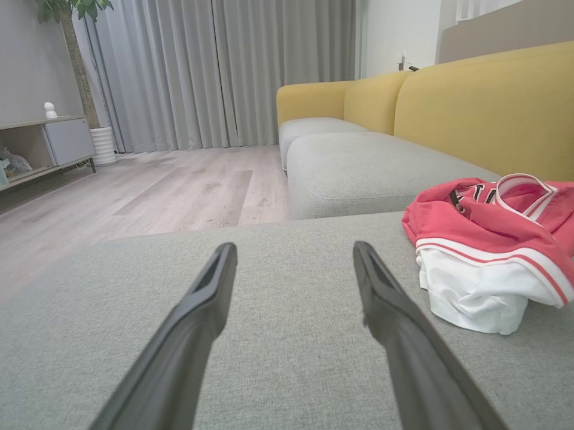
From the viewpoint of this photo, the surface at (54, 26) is 2.75 m away.
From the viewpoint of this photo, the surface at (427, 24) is 1.81 m away.
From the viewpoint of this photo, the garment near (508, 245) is 0.25 m away.
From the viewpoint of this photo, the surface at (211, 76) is 3.52 m away.
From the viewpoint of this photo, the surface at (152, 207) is 1.74 m away.
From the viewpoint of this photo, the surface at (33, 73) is 2.47 m away.
